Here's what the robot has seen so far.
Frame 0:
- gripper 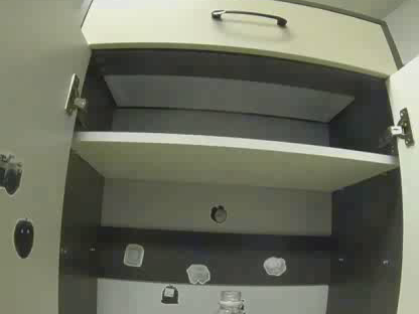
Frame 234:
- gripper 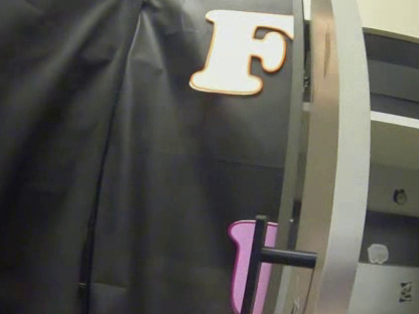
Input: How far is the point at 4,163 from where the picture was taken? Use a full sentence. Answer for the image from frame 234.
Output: The distance between the lens and the point at 4,163 is 17.1 inches.
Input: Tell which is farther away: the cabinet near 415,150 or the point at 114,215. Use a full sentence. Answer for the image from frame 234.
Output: Between the cabinet near 415,150 and the point at 114,215, the more distant from the lens is the point at 114,215.
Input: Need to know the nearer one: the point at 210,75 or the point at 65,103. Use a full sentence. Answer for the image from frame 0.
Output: Between the point at 210,75 and the point at 65,103, the one that comes first in depth is the point at 65,103.
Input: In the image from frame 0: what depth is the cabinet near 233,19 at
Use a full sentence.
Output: The z-distance from the camera to the cabinet near 233,19 is 17.7 inches.
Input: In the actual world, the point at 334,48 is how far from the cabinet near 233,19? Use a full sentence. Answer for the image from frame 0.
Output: A string stretched from the point at 334,48 to the cabinet near 233,19 would measure 6.3 inches.
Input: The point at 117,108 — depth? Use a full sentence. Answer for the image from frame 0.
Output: The distance from the camera to the point at 117,108 is 26.1 inches.
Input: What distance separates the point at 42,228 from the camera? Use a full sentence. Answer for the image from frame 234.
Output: Measured from the camera, the point at 42,228 is 20.6 inches away.
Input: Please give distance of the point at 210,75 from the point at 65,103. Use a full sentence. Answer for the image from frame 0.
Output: The point at 210,75 and the point at 65,103 sit about 9.9 inches from each other.
